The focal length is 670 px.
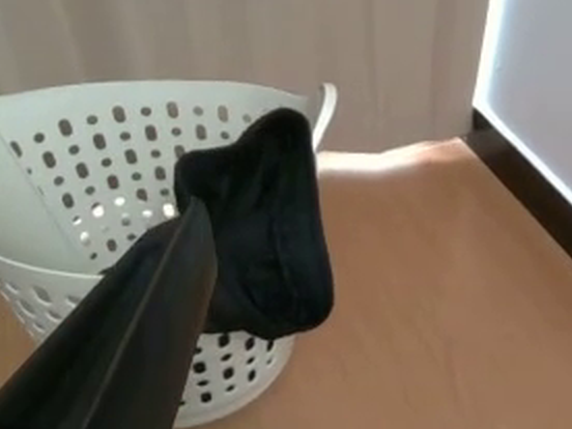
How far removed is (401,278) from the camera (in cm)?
109.2

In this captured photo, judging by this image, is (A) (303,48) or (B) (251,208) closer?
(B) (251,208)

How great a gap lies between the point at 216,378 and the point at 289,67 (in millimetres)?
563

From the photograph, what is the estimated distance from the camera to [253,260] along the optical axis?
0.641m

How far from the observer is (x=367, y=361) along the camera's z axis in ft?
3.151

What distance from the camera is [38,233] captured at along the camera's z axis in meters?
0.952

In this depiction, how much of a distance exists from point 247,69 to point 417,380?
1.859ft

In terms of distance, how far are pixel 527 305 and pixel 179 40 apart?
0.675 meters

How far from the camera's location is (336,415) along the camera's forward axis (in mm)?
891

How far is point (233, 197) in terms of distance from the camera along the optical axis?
684mm

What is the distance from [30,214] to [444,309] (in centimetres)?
60.0

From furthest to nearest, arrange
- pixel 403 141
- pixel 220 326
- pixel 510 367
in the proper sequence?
pixel 403 141, pixel 510 367, pixel 220 326

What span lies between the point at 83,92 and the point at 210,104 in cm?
15.8

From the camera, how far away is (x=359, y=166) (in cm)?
133.2

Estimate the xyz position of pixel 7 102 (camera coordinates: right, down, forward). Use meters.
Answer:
(-0.326, -0.132, 0.887)

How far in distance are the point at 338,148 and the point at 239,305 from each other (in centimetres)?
73.8

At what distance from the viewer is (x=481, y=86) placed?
127.0cm

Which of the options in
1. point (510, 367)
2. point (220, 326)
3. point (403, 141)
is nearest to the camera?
point (220, 326)

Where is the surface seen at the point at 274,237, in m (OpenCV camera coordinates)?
(-0.007, 0.023, 0.651)

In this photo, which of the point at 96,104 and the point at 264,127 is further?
the point at 96,104

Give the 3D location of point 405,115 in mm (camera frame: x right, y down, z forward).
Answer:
(233, -190, 1279)

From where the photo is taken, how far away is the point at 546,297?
1.034 meters
